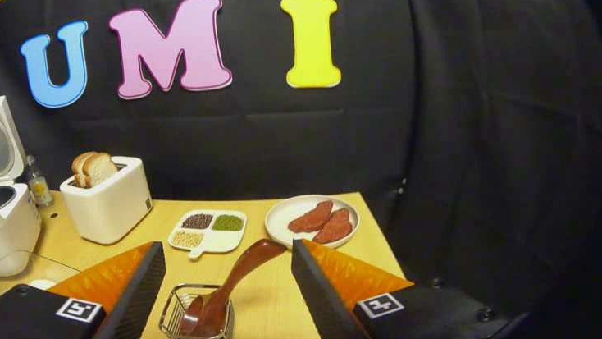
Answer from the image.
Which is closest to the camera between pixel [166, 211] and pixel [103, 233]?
Pixel [103, 233]
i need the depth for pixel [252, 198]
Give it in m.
0.831 meters
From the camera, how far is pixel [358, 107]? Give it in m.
0.775 meters
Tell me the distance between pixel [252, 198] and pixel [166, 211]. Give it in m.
0.286 meters
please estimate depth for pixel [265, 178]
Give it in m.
0.810 meters
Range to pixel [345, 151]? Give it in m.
0.828 meters
